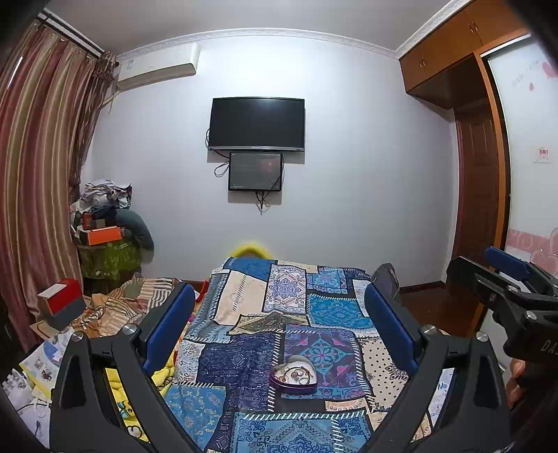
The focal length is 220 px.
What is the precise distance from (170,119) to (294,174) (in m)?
1.18

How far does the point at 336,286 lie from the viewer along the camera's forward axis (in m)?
0.93

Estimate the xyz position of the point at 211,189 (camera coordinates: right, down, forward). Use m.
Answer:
(-0.544, -0.274, 1.617)

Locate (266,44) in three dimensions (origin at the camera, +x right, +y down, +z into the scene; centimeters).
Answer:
(-12.3, -163.7, 143.9)

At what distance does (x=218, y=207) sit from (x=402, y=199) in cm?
161.3

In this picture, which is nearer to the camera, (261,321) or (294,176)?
(261,321)

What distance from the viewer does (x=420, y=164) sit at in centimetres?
167.9

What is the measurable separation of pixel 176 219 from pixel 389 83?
2334 millimetres

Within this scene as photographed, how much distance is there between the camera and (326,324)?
0.63 m

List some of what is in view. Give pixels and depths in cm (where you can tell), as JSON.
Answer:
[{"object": "wooden wardrobe", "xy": [478, 223]}, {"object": "purple heart-shaped box", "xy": [293, 375], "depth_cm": 36.0}, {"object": "patchwork bedspread", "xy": [244, 362], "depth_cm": 40.9}]

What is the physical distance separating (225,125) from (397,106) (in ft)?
5.19

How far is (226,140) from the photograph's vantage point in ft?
4.90

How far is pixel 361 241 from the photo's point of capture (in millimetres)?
1750

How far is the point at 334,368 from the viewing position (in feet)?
1.32

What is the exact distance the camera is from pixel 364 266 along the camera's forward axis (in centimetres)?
179.2

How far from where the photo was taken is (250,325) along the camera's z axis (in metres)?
0.63

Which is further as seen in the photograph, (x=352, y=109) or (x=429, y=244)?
(x=429, y=244)

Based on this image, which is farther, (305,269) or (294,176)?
(294,176)
